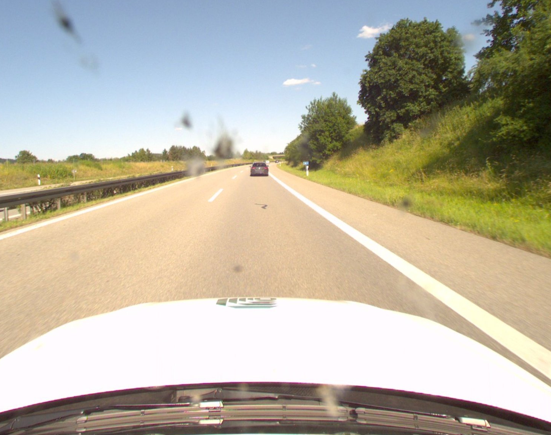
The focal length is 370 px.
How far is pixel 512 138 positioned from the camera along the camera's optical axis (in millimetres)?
14741

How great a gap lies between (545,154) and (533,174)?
1275 mm

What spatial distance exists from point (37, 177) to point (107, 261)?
40.2m

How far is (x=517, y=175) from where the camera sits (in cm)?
1322

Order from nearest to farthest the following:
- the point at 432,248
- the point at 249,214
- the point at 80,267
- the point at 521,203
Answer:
the point at 80,267
the point at 432,248
the point at 249,214
the point at 521,203

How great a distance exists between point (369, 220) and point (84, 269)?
6598 mm

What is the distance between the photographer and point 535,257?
239 inches

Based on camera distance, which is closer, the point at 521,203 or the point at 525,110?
the point at 521,203

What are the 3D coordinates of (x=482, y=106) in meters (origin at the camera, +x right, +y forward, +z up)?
(10.64, 19.56, 5.81)

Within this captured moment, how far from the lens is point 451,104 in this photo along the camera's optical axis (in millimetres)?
25557

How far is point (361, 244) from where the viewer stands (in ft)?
22.4

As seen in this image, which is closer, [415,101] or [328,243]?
[328,243]

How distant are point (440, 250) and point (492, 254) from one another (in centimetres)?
71

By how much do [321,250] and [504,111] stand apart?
1271 centimetres

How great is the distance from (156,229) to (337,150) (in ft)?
128

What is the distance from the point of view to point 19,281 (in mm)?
4587

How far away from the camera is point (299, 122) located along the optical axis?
48183mm

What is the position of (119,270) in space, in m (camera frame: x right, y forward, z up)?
(-2.31, 5.38, -0.75)

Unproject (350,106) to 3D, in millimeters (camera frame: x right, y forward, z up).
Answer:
(9250, 45968, 14021)

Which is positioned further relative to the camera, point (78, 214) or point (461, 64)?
point (461, 64)

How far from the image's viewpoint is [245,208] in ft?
38.3

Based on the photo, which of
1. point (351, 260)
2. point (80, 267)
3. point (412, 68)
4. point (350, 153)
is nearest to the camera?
point (80, 267)

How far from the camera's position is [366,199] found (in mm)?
14049
